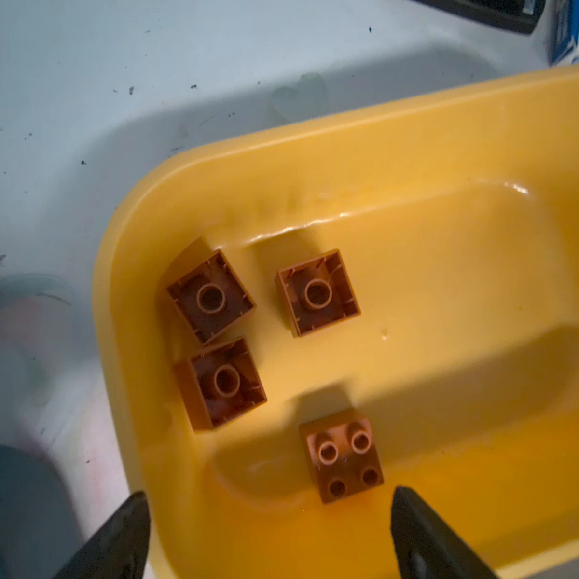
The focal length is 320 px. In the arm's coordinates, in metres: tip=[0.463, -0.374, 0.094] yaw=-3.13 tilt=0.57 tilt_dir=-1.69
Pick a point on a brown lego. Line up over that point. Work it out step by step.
Brown lego: pixel (337, 437)
Going straight down, the gripper lands at: (255, 432)
Offset right in the image ~ 0.038 m
Offset up in the image ~ 0.001 m
Image right, in the arm's axes = (cos(yaw), sin(yaw)) = (cos(-3.13), sin(-3.13)) = (-1.000, -0.012)
Image up, in the arm's axes = (-sin(yaw), cos(yaw)) = (0.012, -1.000)
Move = offset right * image right + offset up * image up = 0.038 * (-1.000, -0.012) + 0.001 * (0.012, -1.000) = (-0.038, -0.001) m
Goal = tip + move = (0.463, -0.374) + (-0.038, -0.001) = (0.425, -0.375) m
Length of the move = sqrt((-0.038)**2 + (-0.001)**2) = 0.038 m
Lined up before moving (within 0.02 m)? 0.038 >= 0.02, so no
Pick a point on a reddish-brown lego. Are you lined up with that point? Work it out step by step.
Reddish-brown lego: pixel (315, 286)
Going straight down, the gripper lands at: (255, 432)
Offset right in the image ~ 0.030 m
Offset up in the image ~ 0.069 m
Image right, in the arm's axes = (cos(yaw), sin(yaw)) = (cos(-3.13), sin(-3.13)) = (-1.000, -0.012)
Image up, in the arm's axes = (-sin(yaw), cos(yaw)) = (0.012, -1.000)
Move = offset right * image right + offset up * image up = 0.030 * (-1.000, -0.012) + 0.069 * (0.012, -1.000) = (-0.029, -0.069) m
Goal = tip + move = (0.463, -0.374) + (-0.029, -0.069) = (0.434, -0.443) m
Length of the move = sqrt((-0.029)**2 + (-0.069)**2) = 0.075 m
Lined up (within 0.02 m)? 0.075 >= 0.02, so no
